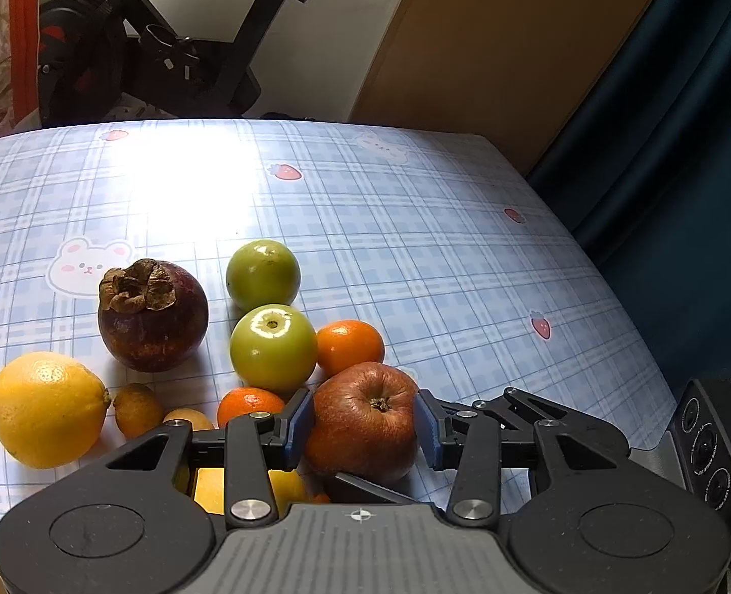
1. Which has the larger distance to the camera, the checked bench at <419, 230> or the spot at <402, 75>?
spot at <402, 75>
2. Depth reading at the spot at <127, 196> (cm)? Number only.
23.5
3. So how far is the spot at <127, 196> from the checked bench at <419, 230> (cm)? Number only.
24.2
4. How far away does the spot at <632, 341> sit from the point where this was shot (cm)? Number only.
36.5
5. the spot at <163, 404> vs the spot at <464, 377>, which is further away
spot at <464, 377>
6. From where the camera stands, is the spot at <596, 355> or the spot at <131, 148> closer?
spot at <131, 148>
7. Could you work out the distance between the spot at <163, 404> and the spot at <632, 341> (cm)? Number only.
46.5
